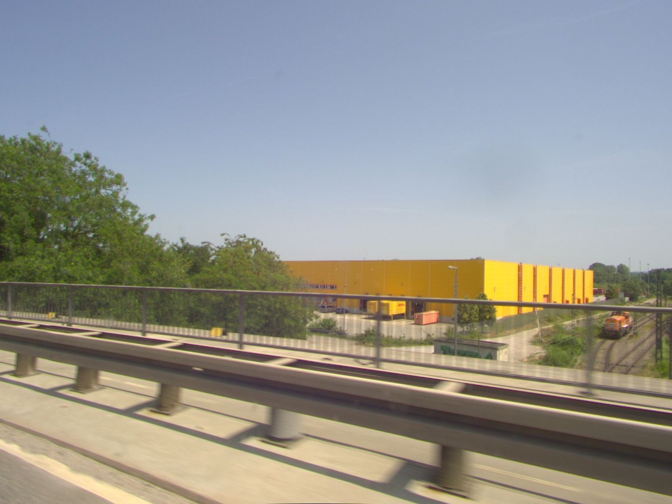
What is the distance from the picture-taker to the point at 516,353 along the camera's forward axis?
57.4m

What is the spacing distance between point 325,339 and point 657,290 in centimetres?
4136

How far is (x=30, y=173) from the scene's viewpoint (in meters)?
18.6

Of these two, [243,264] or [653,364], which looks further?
[653,364]

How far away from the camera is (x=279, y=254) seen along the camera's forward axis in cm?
3620

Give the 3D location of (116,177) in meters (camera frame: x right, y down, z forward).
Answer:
(-12.43, -4.04, 22.73)

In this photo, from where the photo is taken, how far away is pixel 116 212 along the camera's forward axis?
21.9 metres

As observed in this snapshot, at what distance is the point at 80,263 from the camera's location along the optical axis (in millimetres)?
18300

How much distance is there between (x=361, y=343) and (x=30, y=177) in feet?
148

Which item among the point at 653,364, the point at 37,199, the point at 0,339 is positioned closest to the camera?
the point at 0,339

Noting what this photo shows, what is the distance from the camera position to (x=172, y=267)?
71.8 ft

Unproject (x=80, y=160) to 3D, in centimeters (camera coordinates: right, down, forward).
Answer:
(-1389, -475, 2177)

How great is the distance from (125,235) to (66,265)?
10.8ft

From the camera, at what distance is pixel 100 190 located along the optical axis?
2190cm

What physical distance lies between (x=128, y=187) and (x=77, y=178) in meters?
2.69

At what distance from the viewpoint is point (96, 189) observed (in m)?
21.3

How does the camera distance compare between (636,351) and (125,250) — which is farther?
(636,351)

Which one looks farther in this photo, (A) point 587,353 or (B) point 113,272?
(A) point 587,353

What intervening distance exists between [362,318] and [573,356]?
5753 centimetres

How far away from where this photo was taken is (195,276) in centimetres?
2915

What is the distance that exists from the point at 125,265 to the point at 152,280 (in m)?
1.59

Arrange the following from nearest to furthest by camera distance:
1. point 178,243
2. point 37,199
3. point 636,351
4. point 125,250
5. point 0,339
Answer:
point 0,339 < point 37,199 < point 125,250 < point 178,243 < point 636,351

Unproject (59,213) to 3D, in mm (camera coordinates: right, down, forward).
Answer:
(-12816, -1713, 18481)
